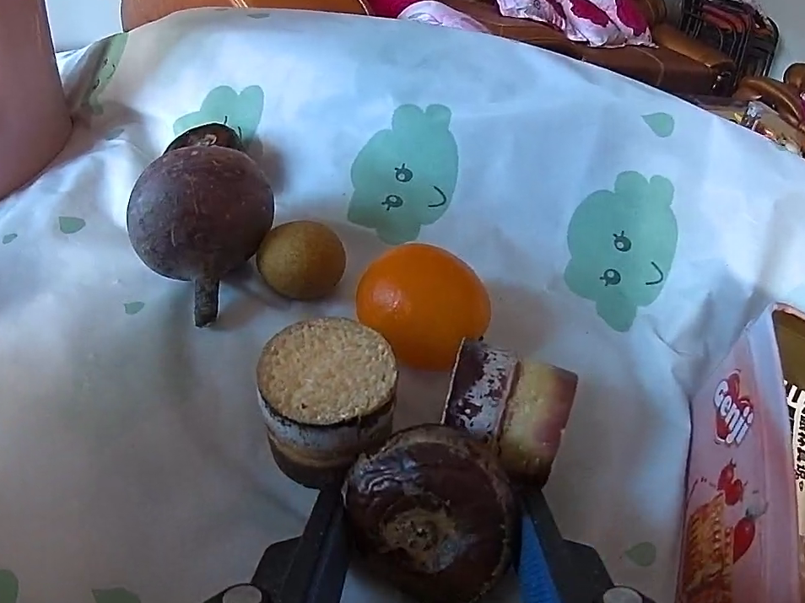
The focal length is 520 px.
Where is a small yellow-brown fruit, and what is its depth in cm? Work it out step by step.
Position in the image: (301, 256)
Edges: (300, 221), (300, 299)
Span in the image = 299 − 221 = 78 px
Real span ≈ 2.6 cm
Distance from the camera = focal length × real span ÷ span in the image = 520 × 2.6 ÷ 78 = 17.3 cm
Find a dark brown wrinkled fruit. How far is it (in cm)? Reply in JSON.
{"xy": [432, 515], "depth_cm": 10.1}
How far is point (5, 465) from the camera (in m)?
0.11
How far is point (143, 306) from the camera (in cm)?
16.0
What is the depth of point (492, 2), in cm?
186.8
